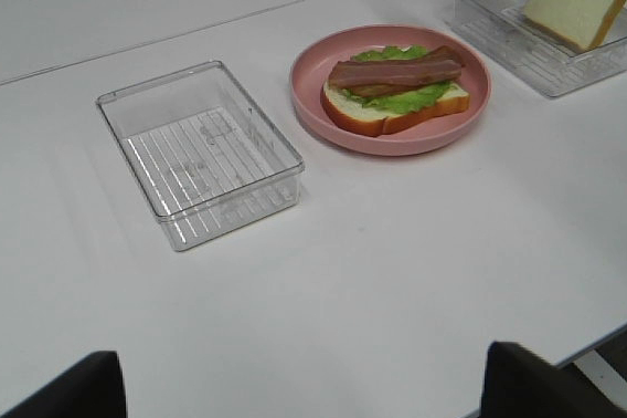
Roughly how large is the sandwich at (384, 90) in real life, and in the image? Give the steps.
Physical size ≈ 14.6 cm
Edge pixels: (323, 104), (461, 74)
Size in the image = √((461 - 323)² + (104 - 74)²) = 141 px
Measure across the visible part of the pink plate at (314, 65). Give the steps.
Physical size ≈ 20.4 cm
Edge pixels: (291, 90), (489, 90)
Size in the image = 489 - 291 = 198 px
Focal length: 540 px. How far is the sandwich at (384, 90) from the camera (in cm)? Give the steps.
Distance = focal length · physical size / size in the image = 540 · 14.6 / 141 = 55.9 cm
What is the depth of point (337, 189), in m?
0.51
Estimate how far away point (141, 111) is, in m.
0.56
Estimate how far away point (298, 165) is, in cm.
46.0
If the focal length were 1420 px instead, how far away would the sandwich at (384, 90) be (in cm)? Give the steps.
Distance = focal length · physical size / size in the image = 1420 · 14.6 / 141 = 147.0 cm
